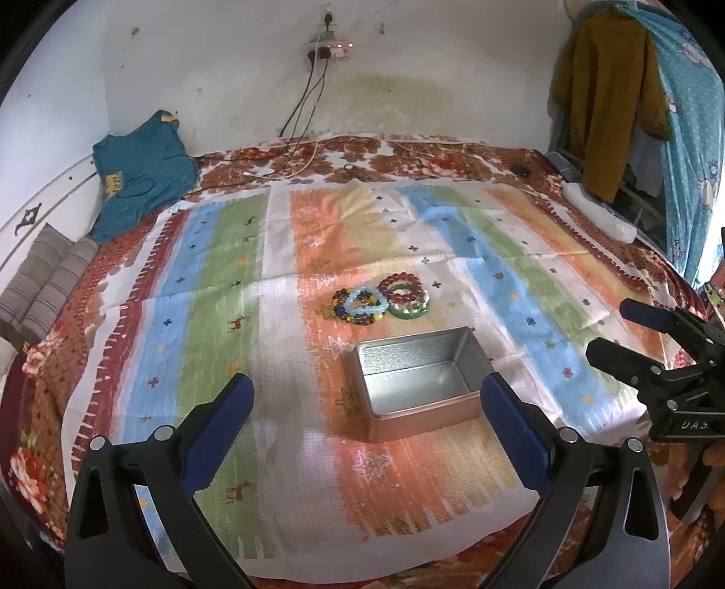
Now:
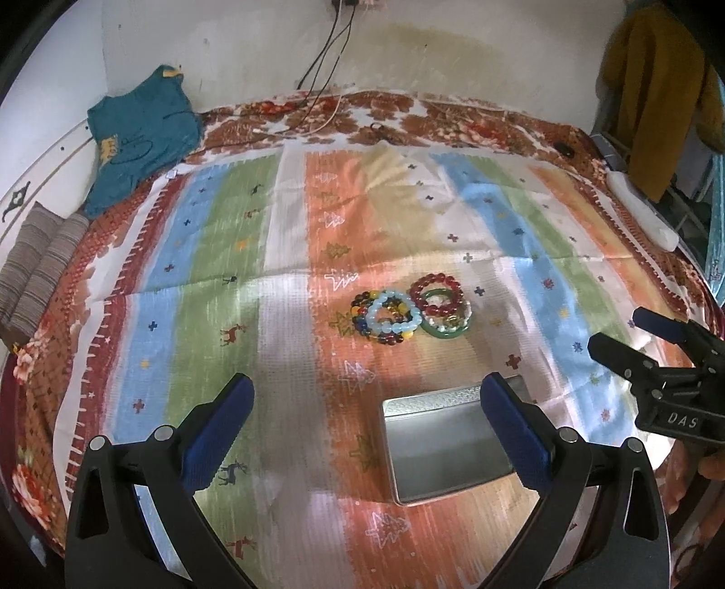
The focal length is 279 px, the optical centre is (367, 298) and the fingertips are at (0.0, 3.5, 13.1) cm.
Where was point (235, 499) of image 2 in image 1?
[238, 448]
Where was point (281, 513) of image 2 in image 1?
[278, 455]
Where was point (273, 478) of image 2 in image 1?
[272, 424]
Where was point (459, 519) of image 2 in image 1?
[436, 455]
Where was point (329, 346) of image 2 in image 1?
[316, 326]
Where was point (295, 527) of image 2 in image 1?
[291, 467]
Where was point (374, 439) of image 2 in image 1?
[355, 392]
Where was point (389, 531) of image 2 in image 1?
[373, 467]
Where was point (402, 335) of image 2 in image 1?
[374, 317]
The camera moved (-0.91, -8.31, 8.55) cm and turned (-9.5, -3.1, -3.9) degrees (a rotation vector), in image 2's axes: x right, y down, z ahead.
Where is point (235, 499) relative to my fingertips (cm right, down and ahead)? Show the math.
Same point in image 1: (238, 448)
Lens distortion: too large to triangulate
Estimated depth ≈ 19.1 cm
Right of the camera ≈ -12.5 cm
Down from the camera ≈ 19.0 cm
Offset = (right, down, depth) − fingertips = (-12.5, 19.0, 19.1) − (0.0, 3.5, 13.1) = (-12.5, 15.5, 6.0) cm
Between the fingers? no
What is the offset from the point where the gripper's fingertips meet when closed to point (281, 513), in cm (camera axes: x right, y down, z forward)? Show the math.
Same point in image 1: (278, 455)
Lens distortion: too large to triangulate
Estimated depth ≈ 19.0 cm
Right of the camera ≈ -7.9 cm
Down from the camera ≈ 19.6 cm
Offset = (right, down, depth) − fingertips = (-7.9, 19.6, 19.0) − (0.0, 3.5, 13.1) = (-7.9, 16.1, 5.9) cm
Between the fingers? no
